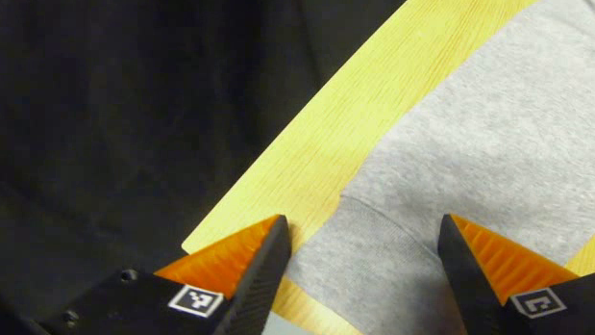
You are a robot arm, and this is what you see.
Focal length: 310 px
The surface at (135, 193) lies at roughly 17.6 inches from the camera.
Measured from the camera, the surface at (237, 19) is 18.6 inches away.
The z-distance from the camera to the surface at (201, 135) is 20.6 inches.
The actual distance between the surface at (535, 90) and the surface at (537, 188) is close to 3.5 inches.
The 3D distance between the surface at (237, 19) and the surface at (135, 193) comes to 14.6 inches.
